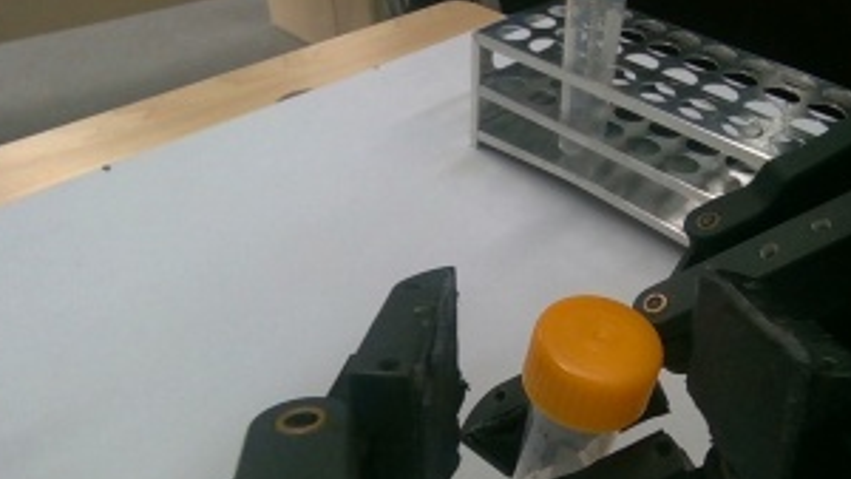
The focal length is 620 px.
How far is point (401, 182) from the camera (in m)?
0.360
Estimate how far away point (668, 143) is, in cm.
32.4
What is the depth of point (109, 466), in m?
0.223
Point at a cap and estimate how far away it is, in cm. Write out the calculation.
Position in the image: (594, 358)
Endpoints: (571, 427), (613, 301)
Size in the image = √((613 - 571)² + (427 - 301)²) = 133 px
Physical size ≈ 2.2 cm
Distance from the camera = focal length × physical size / size in the image = 620 × 2.2 / 133 = 10.3 cm
